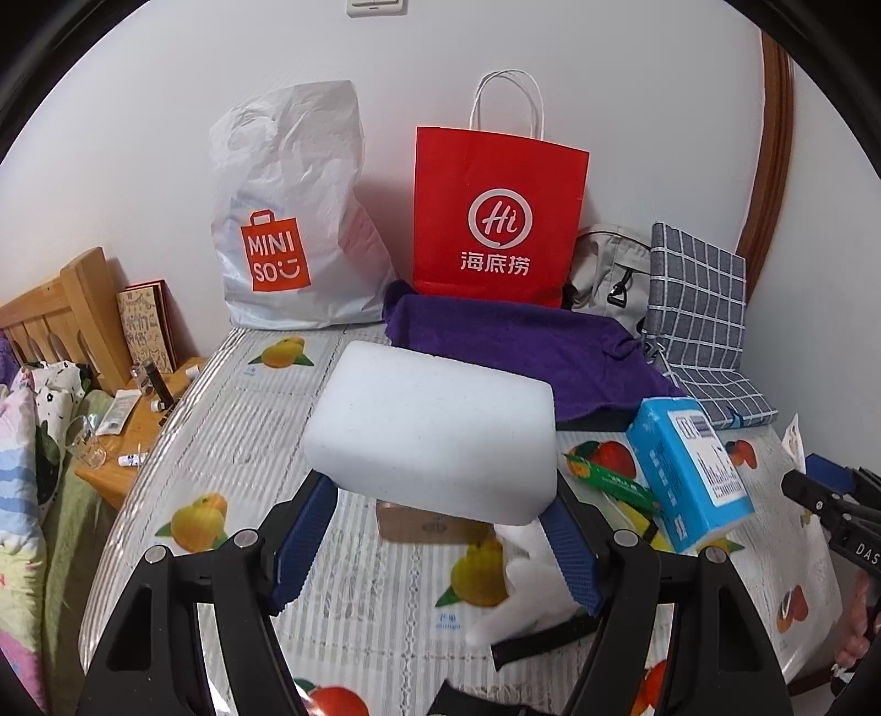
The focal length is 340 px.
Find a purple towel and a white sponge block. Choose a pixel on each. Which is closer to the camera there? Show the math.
Purple towel: pixel (594, 366), depth ~ 42.3 cm
White sponge block: pixel (402, 426), depth ~ 9.7 cm
Comparison: 9.7 < 42.3
Closer to the camera: white sponge block
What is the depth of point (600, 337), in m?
0.47
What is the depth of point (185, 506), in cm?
23.2
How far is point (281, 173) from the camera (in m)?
0.28
